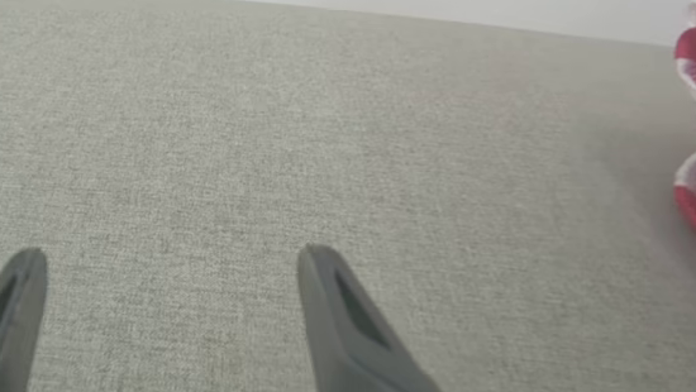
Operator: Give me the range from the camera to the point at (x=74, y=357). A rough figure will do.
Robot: It's about 0.16 meters away.
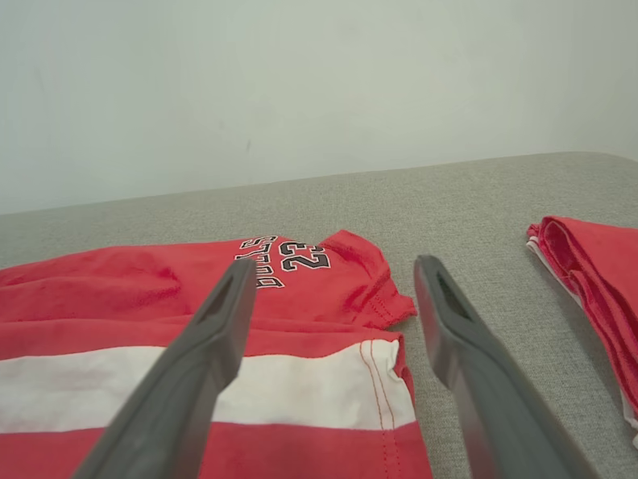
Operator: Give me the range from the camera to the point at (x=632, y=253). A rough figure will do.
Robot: It's about 0.21 meters away.
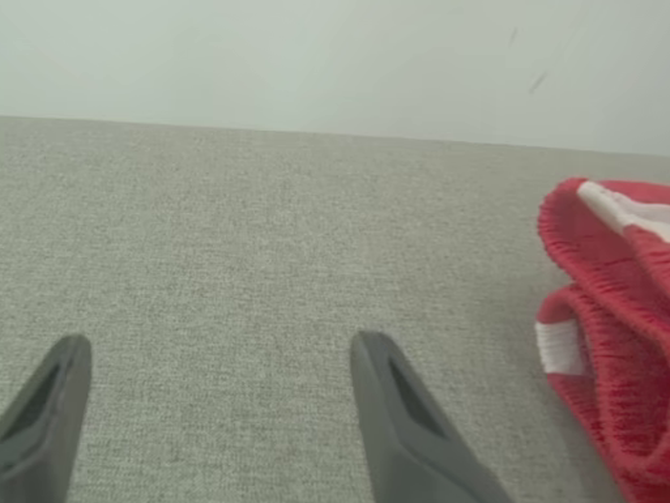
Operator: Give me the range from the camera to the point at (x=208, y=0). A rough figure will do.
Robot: It's about 0.54 meters away.
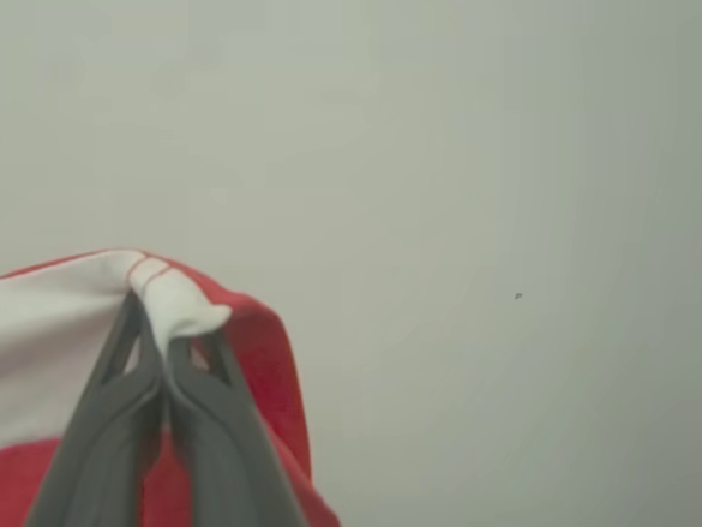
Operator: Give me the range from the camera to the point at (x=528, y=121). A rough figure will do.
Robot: It's about 0.53 meters away.
